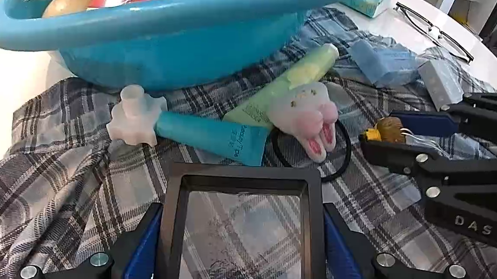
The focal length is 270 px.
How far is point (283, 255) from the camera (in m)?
0.116
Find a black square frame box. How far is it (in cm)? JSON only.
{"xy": [303, 183], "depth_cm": 11.4}
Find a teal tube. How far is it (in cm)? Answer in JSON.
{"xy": [241, 142], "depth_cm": 16.5}
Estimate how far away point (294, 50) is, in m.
0.229
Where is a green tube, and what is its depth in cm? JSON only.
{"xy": [318, 61], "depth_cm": 20.0}
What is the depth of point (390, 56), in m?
0.193
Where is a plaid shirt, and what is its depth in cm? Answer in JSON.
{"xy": [66, 189], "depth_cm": 13.0}
